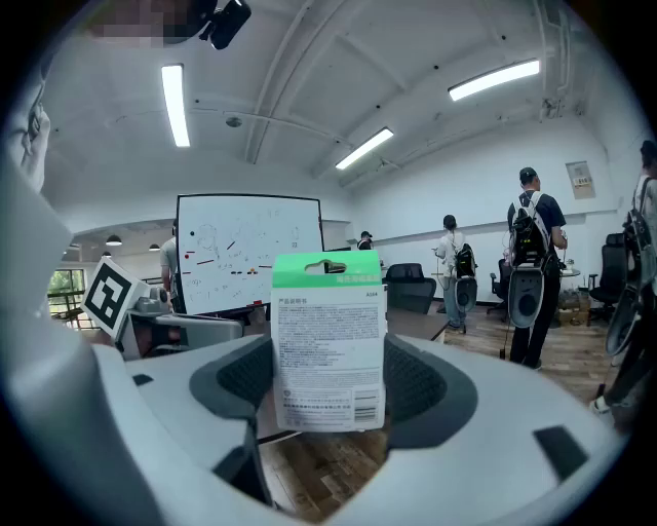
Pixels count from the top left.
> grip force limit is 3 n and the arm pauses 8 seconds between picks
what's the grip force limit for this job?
3 n
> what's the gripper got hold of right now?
a white and green package
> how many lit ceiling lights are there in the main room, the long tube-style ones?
three
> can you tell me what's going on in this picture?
a gripper holds up a small retail package in a bright room with a whiteboard, office chairs and several people wearing backpack-like gear.
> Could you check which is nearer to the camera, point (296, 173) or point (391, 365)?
point (391, 365)
